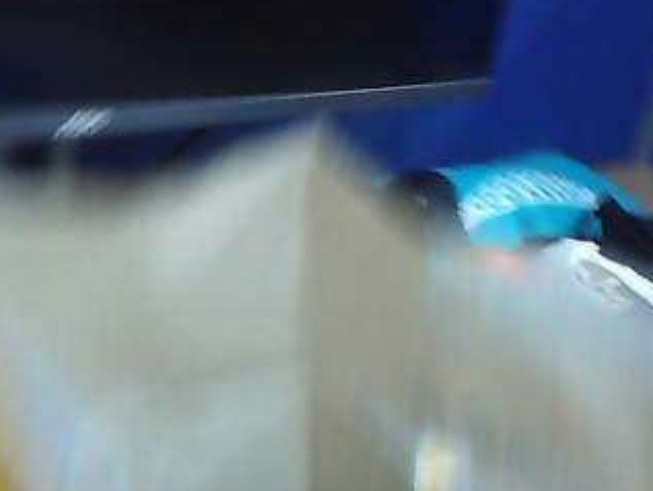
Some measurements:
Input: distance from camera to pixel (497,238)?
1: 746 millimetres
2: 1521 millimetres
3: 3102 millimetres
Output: 1
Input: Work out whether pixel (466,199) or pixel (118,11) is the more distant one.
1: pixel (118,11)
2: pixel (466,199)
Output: 2
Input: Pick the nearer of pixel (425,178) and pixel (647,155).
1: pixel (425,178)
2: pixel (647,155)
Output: 1
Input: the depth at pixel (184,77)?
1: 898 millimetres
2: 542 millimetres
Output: 2
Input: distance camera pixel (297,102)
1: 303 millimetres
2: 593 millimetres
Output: 2
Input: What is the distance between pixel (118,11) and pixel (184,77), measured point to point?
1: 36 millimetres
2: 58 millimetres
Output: 2
